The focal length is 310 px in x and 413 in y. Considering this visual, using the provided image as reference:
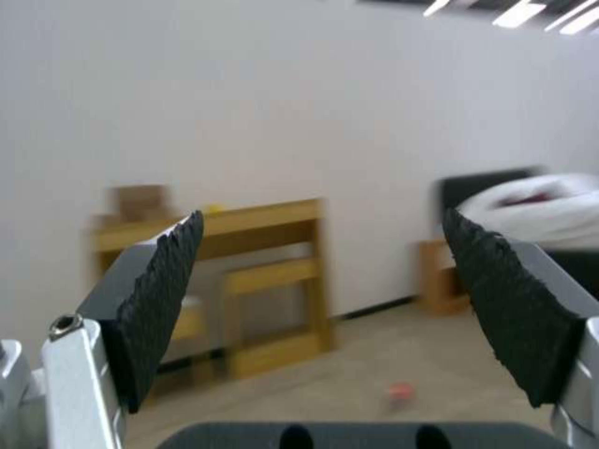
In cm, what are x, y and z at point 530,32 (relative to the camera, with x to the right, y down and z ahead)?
(253.8, -159.9, 336.7)

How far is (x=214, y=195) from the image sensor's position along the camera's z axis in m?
2.268

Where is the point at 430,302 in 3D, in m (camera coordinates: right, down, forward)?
(1.027, 0.468, 2.422)

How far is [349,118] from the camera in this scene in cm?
263.9

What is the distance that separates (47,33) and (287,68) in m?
1.612

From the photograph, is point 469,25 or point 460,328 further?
point 469,25

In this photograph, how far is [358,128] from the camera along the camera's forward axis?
8.737 ft

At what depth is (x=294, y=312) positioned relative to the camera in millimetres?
2422

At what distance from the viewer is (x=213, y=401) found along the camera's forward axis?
161.1cm

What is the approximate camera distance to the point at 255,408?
149.1 cm

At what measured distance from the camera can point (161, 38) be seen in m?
2.162

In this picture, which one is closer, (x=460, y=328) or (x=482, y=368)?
(x=482, y=368)

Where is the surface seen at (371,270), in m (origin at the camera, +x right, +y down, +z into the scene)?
(0.611, 0.303, 2.649)

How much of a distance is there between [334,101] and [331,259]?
100.5cm

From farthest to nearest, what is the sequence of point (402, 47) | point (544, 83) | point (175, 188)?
point (544, 83) → point (402, 47) → point (175, 188)

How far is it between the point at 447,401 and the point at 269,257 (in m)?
1.428

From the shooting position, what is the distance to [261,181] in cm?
237.9

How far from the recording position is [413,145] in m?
2.842

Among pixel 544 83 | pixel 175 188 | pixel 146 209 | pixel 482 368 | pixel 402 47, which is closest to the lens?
pixel 482 368

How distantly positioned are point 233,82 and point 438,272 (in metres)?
1.910

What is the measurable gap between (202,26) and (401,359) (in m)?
2.192

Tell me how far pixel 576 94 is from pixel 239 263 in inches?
163.02

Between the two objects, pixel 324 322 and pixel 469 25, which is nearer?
pixel 324 322
